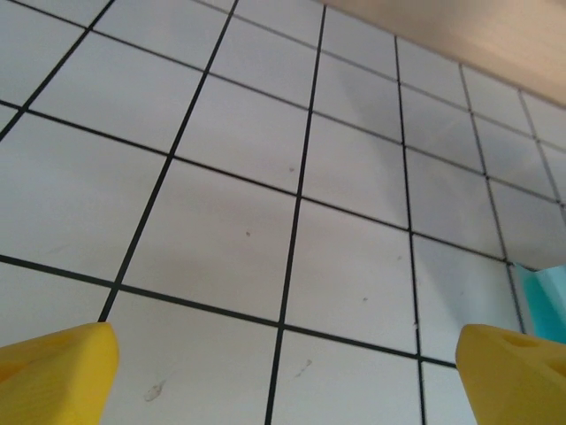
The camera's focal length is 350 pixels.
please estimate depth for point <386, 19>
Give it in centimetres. Roughly 46.5 centimetres from the viewpoint.
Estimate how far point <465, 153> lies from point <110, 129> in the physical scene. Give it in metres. Roughly 0.341 metres.
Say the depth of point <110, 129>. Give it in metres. Around 0.246 metres.
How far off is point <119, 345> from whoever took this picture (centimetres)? I'd say 18.3 centimetres.
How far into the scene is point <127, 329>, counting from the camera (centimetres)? 18.8 centimetres or so.
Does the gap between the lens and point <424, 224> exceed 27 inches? No
